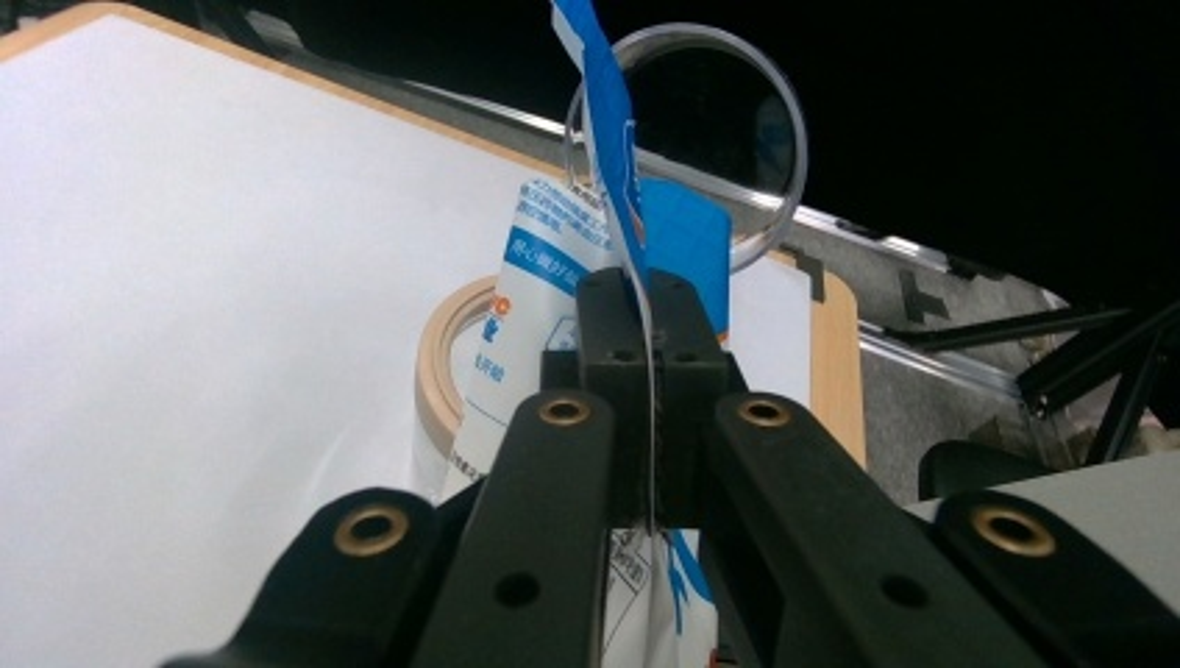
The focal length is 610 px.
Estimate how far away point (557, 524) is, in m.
0.06
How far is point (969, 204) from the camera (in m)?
1.35
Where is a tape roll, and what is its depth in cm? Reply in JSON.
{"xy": [460, 310], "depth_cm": 20.0}
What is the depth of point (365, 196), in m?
0.35
